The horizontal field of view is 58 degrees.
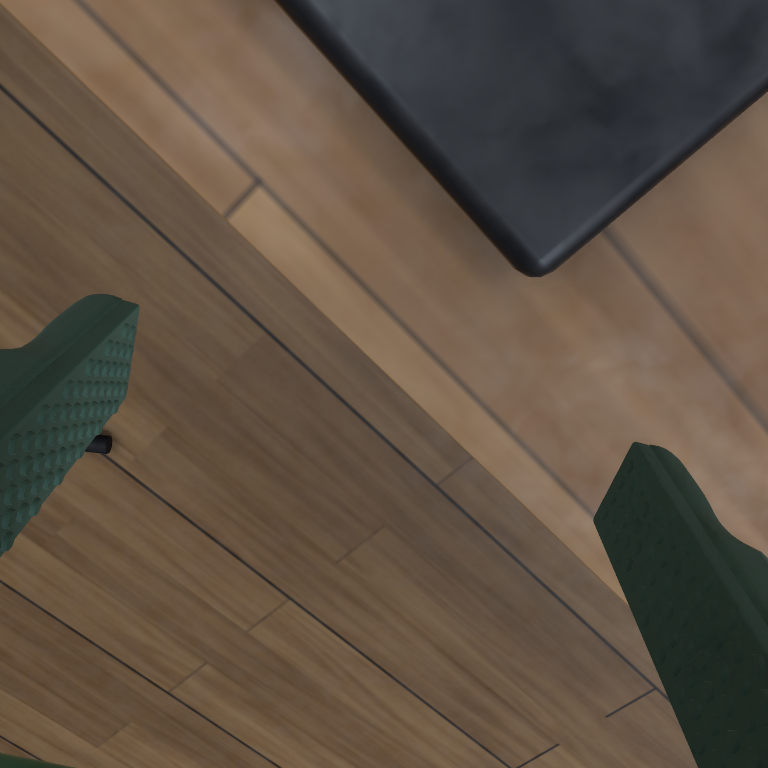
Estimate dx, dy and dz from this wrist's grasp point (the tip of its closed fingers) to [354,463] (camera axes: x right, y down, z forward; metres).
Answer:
(-0.057, 0.146, 1.193)

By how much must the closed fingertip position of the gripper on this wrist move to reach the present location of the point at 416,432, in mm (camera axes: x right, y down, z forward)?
(62, 84, 1161)

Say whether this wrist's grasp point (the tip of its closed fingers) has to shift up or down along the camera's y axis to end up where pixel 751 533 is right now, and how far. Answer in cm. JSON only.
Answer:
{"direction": "down", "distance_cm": 9.3}

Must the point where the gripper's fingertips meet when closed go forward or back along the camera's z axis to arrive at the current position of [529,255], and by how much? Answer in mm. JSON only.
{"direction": "forward", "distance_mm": 208}

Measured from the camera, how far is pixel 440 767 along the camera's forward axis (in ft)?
5.618

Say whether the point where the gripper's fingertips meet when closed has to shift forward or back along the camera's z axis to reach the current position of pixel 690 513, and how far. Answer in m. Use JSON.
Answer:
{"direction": "back", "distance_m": 0.021}

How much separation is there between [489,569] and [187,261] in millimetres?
857

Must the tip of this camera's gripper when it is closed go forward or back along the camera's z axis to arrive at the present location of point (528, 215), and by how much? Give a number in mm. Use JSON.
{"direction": "forward", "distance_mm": 198}

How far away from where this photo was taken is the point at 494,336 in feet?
1.343

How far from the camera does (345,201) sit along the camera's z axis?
1.237 ft

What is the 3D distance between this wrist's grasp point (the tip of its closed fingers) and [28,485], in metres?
0.069

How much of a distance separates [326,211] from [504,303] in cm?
11.4

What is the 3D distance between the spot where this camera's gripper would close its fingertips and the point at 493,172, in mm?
226

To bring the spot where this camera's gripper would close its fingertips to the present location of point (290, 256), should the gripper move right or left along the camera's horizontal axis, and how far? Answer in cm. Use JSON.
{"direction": "left", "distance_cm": 5.2}

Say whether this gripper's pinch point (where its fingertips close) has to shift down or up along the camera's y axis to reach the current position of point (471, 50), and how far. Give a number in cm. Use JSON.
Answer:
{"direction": "up", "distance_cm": 15.8}

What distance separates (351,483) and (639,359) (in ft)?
3.252

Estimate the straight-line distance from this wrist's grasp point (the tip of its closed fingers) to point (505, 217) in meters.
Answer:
0.227

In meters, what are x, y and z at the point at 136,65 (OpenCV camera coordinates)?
(-0.125, -0.161, 0.350)

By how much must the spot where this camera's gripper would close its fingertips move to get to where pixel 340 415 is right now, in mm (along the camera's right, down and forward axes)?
(-81, 51, 1148)

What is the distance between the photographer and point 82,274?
1.184m
